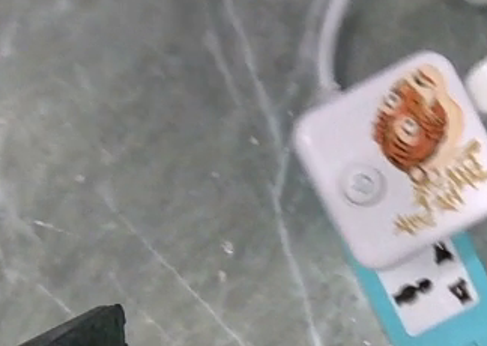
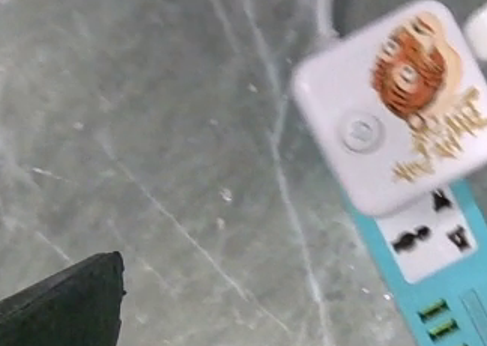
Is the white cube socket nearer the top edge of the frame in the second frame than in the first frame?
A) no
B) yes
B
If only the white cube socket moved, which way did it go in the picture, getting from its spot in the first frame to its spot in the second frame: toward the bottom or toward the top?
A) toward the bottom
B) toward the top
B
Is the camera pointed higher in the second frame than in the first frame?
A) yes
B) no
B
